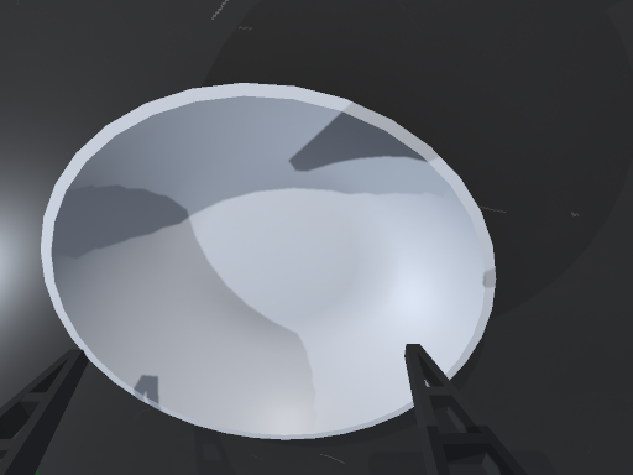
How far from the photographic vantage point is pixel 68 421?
0.734ft

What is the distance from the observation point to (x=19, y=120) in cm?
13.8

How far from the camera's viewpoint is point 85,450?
0.238 metres

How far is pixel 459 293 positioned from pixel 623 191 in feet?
0.217

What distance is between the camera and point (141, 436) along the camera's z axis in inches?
9.02

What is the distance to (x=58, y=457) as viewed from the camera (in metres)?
0.242

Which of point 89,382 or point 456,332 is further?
point 89,382

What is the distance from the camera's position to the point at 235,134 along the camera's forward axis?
125 mm

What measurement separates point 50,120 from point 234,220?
0.216 feet

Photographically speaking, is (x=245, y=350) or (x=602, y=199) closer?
(x=602, y=199)

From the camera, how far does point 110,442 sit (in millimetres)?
233

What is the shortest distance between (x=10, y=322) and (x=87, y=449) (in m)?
0.095

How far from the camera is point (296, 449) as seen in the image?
23.2 centimetres

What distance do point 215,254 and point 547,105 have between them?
120 millimetres

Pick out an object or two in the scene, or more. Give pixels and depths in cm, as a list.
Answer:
- bowl (266, 260): 16.0 cm

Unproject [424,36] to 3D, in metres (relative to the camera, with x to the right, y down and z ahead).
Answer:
(0.030, -0.057, 0.121)

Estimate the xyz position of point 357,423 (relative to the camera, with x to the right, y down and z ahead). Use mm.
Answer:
(16, 73, 168)
